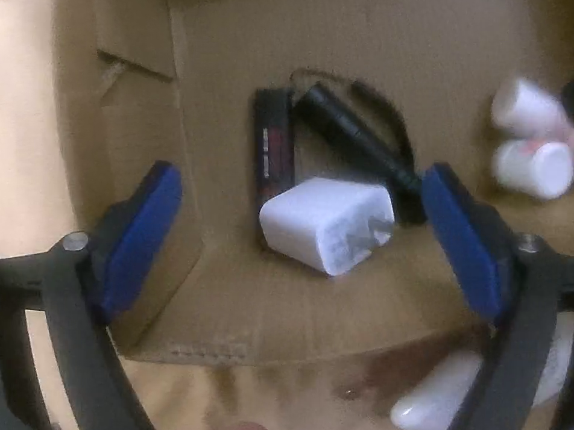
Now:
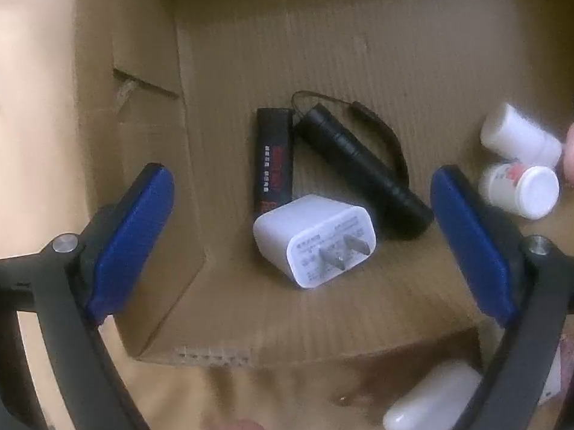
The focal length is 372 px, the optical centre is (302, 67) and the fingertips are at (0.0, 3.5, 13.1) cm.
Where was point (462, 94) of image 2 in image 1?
[470, 69]
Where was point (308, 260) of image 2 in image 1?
[336, 245]
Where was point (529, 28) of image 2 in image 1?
[537, 0]
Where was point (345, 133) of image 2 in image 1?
[347, 113]
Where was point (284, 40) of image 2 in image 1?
[282, 16]
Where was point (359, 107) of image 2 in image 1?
[361, 85]
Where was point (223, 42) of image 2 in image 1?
[218, 21]
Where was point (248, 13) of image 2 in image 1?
out of view
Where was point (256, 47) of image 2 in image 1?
[252, 24]
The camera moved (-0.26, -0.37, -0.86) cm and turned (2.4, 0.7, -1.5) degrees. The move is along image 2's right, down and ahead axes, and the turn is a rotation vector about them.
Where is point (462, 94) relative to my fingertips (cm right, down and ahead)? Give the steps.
Same point in image 1: (470, 69)
Lens distortion: too large to triangulate
Estimated depth ≈ 19.7 cm
Right of the camera ≈ 9.1 cm
Down from the camera ≈ 1.6 cm
Offset = (right, down, depth) − fingertips = (9.1, 1.6, 19.7) − (0.0, 3.5, 13.1) = (9.1, -1.9, 6.6) cm
Between the fingers? no
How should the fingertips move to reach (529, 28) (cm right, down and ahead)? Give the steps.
Same point in image 1: (537, 0)
Lens distortion: too large to triangulate
Estimated depth ≈ 20.6 cm
Right of the camera ≈ 14.6 cm
Down from the camera ≈ -2.5 cm
Offset = (right, down, depth) − fingertips = (14.6, -2.5, 20.6) − (0.0, 3.5, 13.1) = (14.6, -6.0, 7.5) cm
Between the fingers? no
